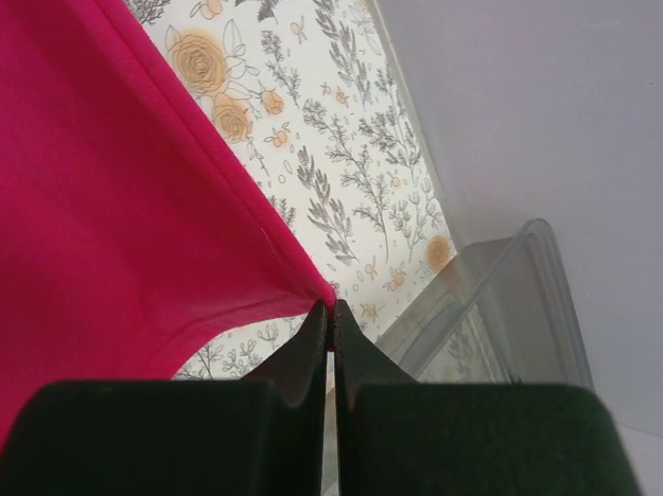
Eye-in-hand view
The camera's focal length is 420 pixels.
Query: depth from camera for pixel (376,46)
Result: 15 inches
Query: Order pixel (435,331) and pixel (563,192) by distance to the camera: which is closest?
Result: pixel (435,331)
Query: Pixel (573,189) — depth?
Result: 15 inches
Query: Pixel (278,102) is it farther from camera than pixel (620,392)? Answer yes or no.
Result: no
Query: distance camera pixel (335,182)
Result: 14 inches
Query: how far away is pixel (563,192) from pixel (278,102)
Result: 11 inches
Query: Distance of pixel (573,189) relative to pixel (435,331)?
Result: 8 inches
